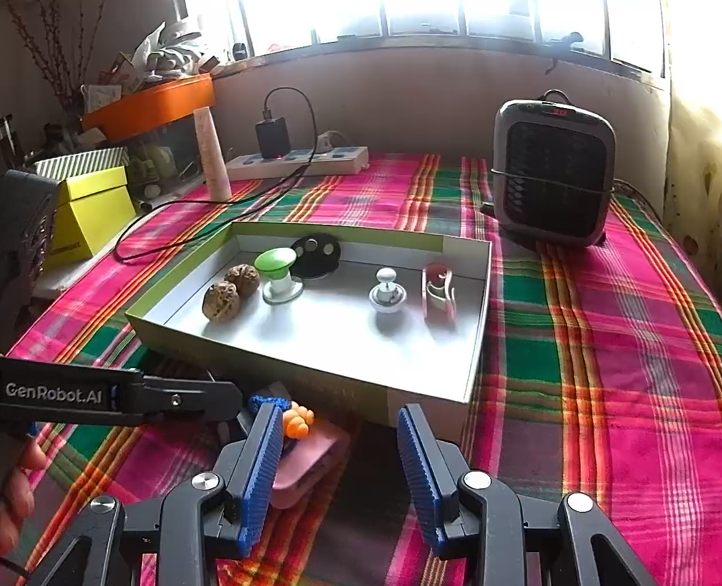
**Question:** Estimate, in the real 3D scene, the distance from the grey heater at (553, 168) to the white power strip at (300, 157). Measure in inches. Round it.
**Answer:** 15

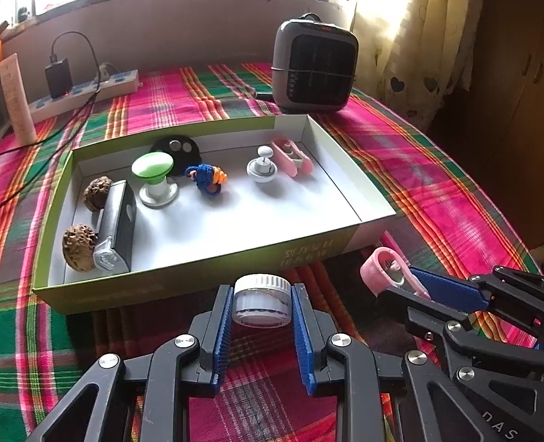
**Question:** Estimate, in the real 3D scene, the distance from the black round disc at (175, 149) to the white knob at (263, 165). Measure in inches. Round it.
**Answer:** 3

